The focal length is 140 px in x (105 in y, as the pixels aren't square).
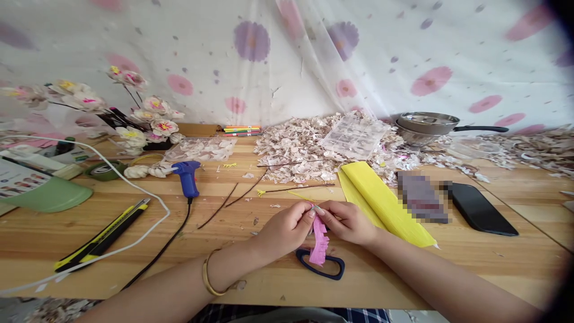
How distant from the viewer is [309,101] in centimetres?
48.5

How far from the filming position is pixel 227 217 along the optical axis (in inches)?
11.76

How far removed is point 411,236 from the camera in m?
0.260

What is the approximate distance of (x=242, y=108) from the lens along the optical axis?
51.9 cm

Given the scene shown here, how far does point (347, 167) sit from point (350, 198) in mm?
114

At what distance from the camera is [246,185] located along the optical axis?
36.6cm

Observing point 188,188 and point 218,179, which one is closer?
point 188,188

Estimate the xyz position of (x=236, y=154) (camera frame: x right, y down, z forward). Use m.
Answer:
(-0.174, -0.035, 0.467)

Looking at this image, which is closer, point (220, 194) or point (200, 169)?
point (220, 194)

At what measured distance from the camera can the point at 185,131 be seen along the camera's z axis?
53.3 centimetres

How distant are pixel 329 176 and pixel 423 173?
0.297 meters

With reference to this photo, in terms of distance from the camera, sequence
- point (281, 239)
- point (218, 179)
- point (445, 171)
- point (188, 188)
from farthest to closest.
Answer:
point (445, 171)
point (218, 179)
point (188, 188)
point (281, 239)

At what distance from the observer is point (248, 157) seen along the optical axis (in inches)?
18.00

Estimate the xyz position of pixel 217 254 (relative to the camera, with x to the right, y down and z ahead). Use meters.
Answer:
(-0.101, 0.172, 0.199)

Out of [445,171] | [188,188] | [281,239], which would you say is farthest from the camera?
[445,171]

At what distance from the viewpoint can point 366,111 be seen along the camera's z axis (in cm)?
47.7

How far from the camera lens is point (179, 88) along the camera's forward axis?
463 millimetres

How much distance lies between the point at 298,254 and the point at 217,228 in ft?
0.552

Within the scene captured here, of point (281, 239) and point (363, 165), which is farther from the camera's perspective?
point (363, 165)

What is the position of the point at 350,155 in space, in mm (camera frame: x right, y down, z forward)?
(180, -29, 413)

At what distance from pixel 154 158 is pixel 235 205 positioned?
0.374 m

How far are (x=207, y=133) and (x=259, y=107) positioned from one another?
0.782ft

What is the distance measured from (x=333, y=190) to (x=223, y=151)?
373mm
